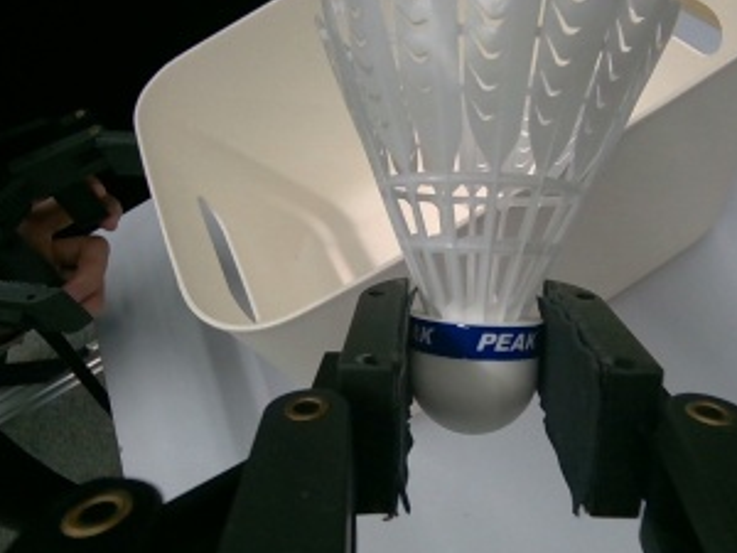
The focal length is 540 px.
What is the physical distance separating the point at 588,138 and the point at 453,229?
2.1 cm

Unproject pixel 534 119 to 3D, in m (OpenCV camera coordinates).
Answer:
(0.021, -0.019, 0.064)

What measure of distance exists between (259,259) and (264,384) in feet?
0.273

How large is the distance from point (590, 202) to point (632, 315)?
0.117 meters

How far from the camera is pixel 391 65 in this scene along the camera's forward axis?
0.067m

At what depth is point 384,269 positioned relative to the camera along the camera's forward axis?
17.0cm

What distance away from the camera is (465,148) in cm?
6.8

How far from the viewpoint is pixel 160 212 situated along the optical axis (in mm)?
224

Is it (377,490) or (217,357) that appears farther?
(217,357)

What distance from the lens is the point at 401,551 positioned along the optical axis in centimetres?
26.3

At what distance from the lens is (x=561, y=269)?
0.224m

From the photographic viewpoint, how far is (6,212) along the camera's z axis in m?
0.286

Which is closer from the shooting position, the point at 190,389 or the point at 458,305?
the point at 458,305

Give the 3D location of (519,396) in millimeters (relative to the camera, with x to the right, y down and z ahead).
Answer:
(25, 19, 84)

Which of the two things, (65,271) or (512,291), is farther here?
(65,271)

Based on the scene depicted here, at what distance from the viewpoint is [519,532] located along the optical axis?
0.248 m

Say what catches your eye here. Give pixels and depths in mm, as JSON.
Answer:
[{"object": "bin", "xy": [271, 210], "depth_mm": 350}, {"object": "shuttlecock", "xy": [480, 210], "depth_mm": 72}]

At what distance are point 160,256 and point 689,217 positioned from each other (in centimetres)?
36.4
